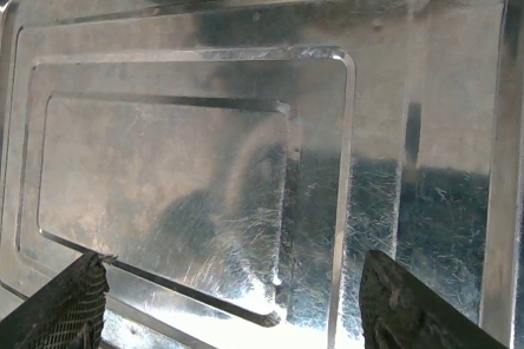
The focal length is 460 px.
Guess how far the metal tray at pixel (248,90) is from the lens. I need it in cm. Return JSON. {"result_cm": 19.4}
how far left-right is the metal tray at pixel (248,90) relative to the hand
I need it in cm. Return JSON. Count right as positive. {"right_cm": 0.7}
